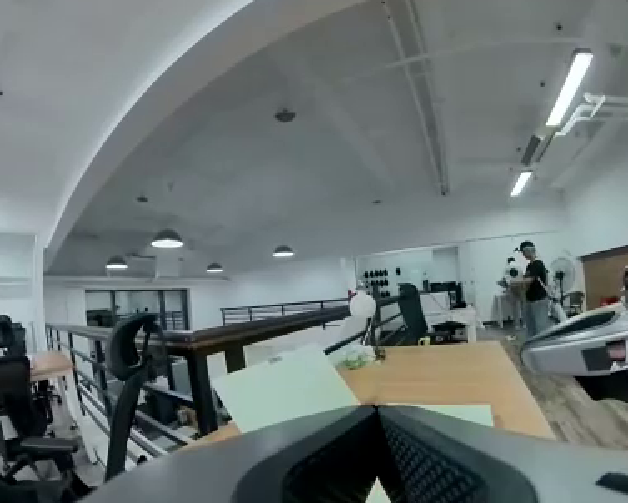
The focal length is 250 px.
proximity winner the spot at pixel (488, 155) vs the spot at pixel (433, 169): the spot at pixel (488, 155)
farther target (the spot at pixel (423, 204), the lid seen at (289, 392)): the spot at pixel (423, 204)
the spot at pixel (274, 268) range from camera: 6.26 m
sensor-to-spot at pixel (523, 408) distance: 0.39 m
